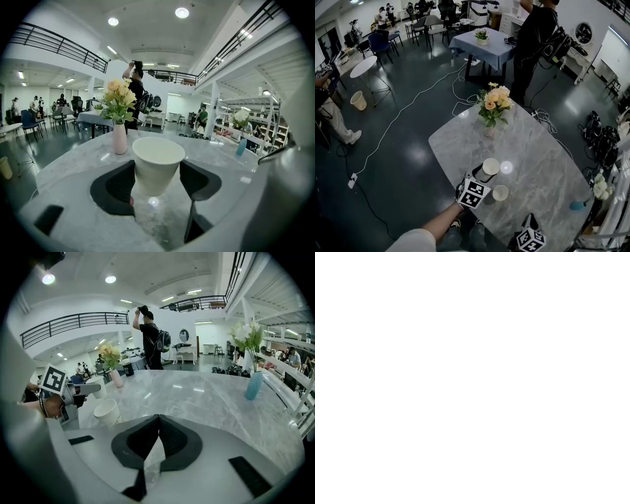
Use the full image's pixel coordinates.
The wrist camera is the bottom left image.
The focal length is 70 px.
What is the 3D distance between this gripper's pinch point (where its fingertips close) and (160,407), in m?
0.178

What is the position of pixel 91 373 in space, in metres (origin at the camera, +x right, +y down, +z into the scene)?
(-4.133, -0.322, 3.571)

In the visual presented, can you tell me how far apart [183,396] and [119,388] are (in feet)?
1.340

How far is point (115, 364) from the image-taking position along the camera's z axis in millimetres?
444

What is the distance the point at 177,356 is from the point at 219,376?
120.96 inches

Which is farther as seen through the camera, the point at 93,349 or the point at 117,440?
the point at 93,349

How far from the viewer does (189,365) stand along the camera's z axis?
2.912 m

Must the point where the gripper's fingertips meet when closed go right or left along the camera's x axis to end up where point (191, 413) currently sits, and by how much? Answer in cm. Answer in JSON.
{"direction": "right", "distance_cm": 11.4}

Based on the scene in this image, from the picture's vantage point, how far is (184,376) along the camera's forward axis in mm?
473

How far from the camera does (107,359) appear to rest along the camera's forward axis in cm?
41.3

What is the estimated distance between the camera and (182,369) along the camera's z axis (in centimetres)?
259.4

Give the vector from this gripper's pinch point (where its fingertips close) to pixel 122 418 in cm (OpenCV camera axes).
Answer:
(-11.5, 7.5, 10.2)

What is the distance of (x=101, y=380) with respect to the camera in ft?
0.778

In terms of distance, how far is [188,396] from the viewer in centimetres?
30.2

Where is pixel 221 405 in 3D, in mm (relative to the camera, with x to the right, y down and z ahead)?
(227, 97, 215)

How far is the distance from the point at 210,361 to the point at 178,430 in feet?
12.992

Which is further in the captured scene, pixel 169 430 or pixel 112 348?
pixel 112 348

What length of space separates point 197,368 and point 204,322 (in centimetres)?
359.0

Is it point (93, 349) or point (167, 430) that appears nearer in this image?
point (167, 430)

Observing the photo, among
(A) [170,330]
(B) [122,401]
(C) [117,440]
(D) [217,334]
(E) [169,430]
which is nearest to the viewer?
(C) [117,440]

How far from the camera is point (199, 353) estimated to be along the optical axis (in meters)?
4.460

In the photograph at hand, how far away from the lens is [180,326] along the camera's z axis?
2.823 meters

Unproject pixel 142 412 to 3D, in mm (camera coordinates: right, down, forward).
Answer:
(-64, 126, 265)

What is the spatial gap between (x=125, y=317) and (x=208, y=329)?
5.347 metres

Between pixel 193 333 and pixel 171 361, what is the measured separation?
162.5cm

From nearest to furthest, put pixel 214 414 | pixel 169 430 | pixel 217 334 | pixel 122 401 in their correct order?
pixel 169 430 → pixel 214 414 → pixel 122 401 → pixel 217 334

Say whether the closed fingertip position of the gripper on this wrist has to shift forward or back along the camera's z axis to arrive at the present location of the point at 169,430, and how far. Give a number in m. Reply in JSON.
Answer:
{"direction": "back", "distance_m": 0.029}
